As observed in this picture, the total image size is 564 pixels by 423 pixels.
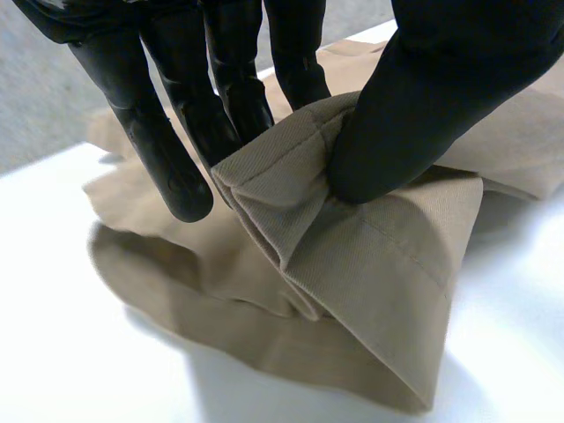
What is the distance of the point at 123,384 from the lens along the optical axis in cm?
28.1

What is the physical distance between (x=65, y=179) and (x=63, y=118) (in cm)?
17.0

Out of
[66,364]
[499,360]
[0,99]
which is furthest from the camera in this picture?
[0,99]

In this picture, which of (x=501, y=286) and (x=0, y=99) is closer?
(x=501, y=286)

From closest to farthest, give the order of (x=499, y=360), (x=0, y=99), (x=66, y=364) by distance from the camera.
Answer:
(x=499, y=360) → (x=66, y=364) → (x=0, y=99)

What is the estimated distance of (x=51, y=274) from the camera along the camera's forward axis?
394mm

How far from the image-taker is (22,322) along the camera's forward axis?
13.74 inches

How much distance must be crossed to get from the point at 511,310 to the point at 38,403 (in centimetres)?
38.1

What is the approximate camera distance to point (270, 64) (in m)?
0.763

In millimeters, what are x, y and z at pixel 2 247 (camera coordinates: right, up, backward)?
(-363, -42, -443)

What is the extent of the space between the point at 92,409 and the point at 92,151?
48.4 centimetres

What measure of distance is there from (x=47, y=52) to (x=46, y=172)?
21.1cm

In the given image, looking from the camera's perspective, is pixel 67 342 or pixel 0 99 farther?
pixel 0 99

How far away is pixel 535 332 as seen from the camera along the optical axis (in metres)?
0.241

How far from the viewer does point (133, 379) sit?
283 mm

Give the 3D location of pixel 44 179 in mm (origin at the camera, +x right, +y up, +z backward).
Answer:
(-394, 58, -567)

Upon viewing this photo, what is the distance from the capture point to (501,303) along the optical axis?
260mm

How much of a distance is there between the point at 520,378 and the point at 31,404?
14.54 inches

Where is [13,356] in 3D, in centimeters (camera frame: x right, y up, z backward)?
(-25.1, -13.2, -31.9)

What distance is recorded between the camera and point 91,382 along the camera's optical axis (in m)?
0.288

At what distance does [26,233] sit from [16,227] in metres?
0.029

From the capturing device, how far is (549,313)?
24.9cm

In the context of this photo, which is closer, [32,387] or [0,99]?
[32,387]
